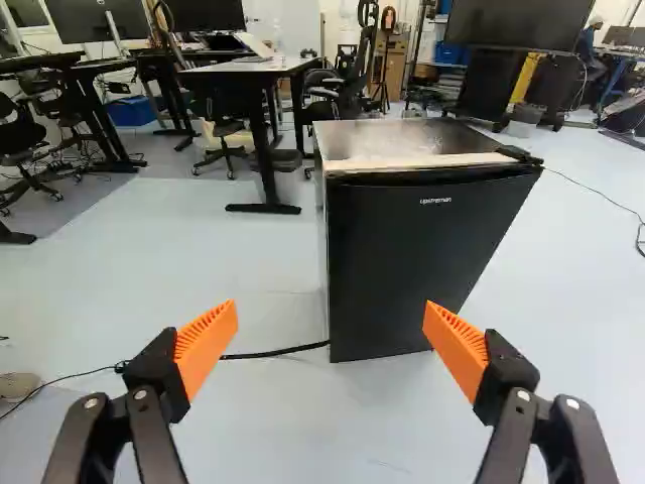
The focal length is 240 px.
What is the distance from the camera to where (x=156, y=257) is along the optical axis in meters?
1.444

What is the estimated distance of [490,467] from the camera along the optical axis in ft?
0.255

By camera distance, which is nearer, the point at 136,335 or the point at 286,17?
the point at 136,335

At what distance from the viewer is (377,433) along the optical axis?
80.2cm

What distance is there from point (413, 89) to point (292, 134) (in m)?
2.704

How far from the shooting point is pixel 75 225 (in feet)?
5.640

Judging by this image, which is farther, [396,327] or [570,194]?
[570,194]

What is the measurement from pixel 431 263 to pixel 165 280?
4.459 feet

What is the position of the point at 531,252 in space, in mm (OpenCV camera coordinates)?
(1218, 1, 1463)

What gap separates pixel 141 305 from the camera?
119.1cm

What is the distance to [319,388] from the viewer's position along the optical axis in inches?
35.62

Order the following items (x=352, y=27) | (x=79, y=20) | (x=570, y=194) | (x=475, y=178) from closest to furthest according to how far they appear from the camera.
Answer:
1. (x=475, y=178)
2. (x=79, y=20)
3. (x=570, y=194)
4. (x=352, y=27)

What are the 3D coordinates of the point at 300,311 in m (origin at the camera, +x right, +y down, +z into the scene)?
(-0.154, 0.282, 1.158)

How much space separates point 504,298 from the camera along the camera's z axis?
1.206m

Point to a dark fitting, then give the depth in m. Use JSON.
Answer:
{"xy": [519, 154], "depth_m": 0.527}

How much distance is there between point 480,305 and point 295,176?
1384mm

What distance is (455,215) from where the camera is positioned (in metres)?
0.550

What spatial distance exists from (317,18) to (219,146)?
9.183 feet
